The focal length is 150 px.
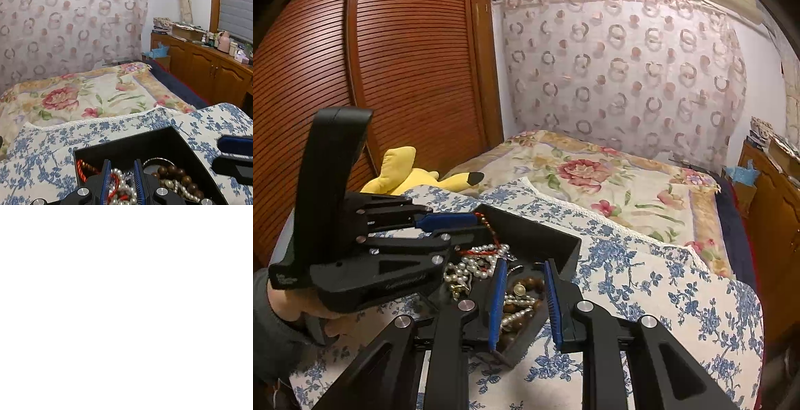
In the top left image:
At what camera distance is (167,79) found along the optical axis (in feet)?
3.639

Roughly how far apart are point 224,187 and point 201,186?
0.242 ft

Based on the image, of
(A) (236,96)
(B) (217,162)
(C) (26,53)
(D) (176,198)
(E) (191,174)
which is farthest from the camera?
(C) (26,53)

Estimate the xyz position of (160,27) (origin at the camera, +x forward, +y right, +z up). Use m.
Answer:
(1.908, 0.482, 1.117)

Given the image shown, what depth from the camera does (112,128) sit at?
0.631 metres

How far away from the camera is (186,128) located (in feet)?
0.866

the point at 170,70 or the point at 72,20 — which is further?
the point at 170,70

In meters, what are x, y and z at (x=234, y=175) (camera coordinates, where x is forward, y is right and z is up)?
(0.076, 0.080, -0.048)

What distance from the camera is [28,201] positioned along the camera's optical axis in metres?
0.135

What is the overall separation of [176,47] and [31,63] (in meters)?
1.802

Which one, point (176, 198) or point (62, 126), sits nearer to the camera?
point (176, 198)

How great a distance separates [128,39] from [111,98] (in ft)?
4.479

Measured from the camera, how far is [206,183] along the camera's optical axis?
0.405ft

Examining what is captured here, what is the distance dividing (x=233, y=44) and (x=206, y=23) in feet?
1.919

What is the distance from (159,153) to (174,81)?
969 mm

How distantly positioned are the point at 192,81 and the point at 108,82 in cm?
101.2

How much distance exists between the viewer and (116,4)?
5.299ft

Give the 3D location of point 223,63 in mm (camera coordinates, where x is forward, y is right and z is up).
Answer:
(1132, 898, 409)

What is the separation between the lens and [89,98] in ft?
2.948

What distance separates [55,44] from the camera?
5.180ft

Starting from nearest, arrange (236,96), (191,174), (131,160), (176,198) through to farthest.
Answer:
(176,198) → (191,174) → (131,160) → (236,96)

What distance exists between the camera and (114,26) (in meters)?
1.776

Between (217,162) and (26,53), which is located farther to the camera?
(26,53)
